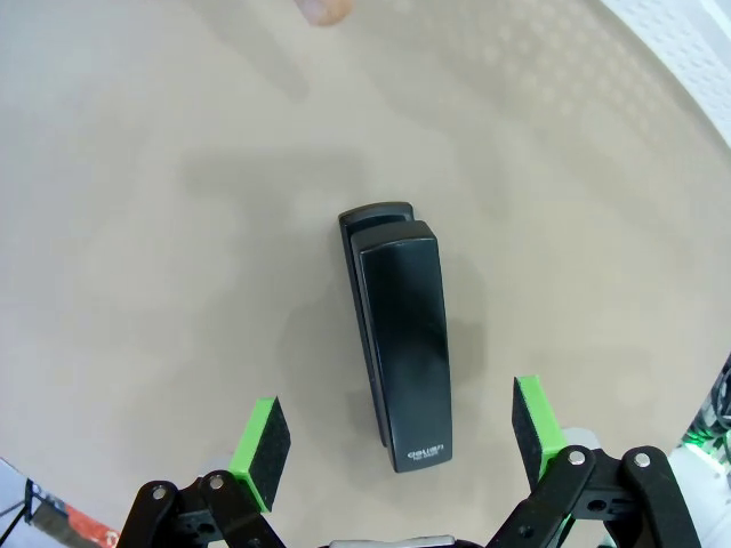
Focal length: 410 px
is pixel (237, 39) behind pixel (73, 432) depth-wise

no

Report the depth value at pixel (641, 166).

roughly 196 mm

between pixel (295, 500) and pixel (185, 524) which is further from camera

pixel (295, 500)

distance camera pixel (629, 494)

roughly 78 mm

Estimate depth: pixel (496, 480).

roughly 228 mm

Estimate the distance that separates pixel (496, 480) and pixel (295, 500).

roughly 122 mm

